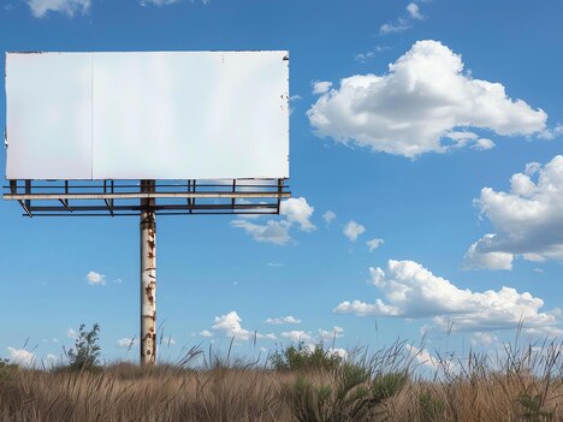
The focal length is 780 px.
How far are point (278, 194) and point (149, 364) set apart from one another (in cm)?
512

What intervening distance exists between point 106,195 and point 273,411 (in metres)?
12.1

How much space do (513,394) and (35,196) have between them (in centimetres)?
1471

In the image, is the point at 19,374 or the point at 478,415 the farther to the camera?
the point at 19,374

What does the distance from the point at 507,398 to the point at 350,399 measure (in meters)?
1.32

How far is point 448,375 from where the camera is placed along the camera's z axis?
26.7 feet

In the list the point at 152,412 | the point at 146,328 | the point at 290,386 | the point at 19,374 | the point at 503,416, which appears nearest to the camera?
the point at 503,416

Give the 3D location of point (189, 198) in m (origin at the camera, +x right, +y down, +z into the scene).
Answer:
(-2.29, -0.30, 19.27)

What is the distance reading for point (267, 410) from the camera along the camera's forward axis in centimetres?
798

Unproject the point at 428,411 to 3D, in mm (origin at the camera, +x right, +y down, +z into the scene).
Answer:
(1313, 1791, 6937)

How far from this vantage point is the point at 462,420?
20.8ft

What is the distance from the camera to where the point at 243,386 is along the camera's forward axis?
8.94m

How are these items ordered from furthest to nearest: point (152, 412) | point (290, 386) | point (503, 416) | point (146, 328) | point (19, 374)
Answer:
point (146, 328) → point (19, 374) → point (290, 386) → point (152, 412) → point (503, 416)

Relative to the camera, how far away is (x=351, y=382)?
6963mm

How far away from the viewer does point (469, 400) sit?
21.7 feet

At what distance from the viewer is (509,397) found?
21.7 ft

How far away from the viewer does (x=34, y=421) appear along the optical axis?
271 inches

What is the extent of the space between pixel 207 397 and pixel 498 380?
307 centimetres

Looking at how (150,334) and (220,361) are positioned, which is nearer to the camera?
(220,361)

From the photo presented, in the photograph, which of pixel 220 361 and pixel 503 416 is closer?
pixel 503 416

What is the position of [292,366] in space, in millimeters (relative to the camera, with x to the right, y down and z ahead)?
(228, 3111, 15559)

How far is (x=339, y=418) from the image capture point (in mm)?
6836

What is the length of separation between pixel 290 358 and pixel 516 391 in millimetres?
9289
